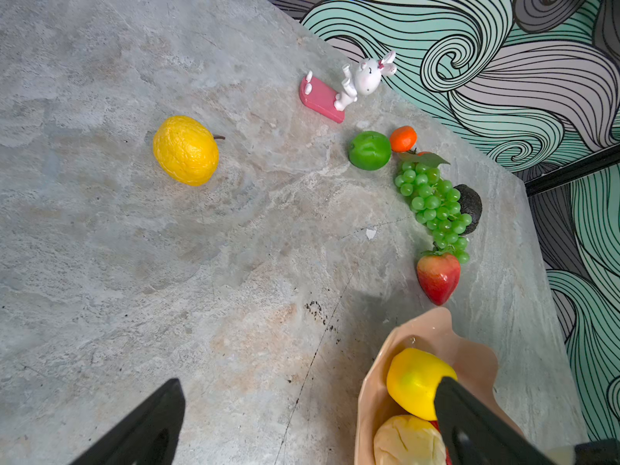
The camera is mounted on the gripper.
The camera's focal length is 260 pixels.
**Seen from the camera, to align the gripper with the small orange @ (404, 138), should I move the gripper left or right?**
right

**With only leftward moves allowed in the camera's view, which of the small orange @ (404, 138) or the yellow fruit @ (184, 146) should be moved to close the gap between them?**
the small orange

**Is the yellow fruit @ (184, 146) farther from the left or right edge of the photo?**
right

